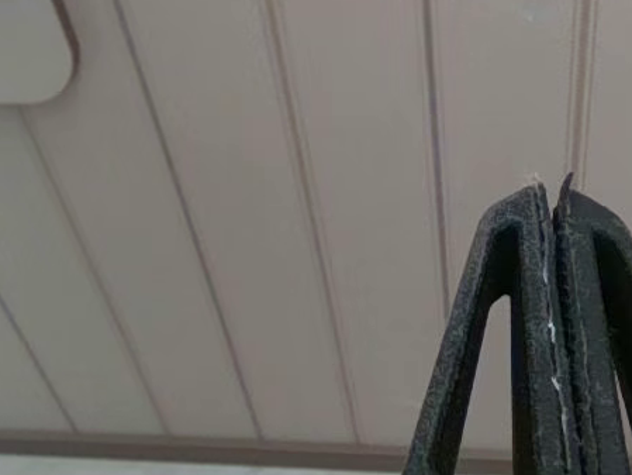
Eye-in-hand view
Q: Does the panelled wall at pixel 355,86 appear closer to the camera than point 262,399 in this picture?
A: yes
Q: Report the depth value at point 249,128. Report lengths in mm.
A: 779
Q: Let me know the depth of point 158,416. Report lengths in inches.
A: 43.6
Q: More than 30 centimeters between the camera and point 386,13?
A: yes
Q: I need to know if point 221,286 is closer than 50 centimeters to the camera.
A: no
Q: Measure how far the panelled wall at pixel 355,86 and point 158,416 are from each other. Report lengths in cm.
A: 54.4
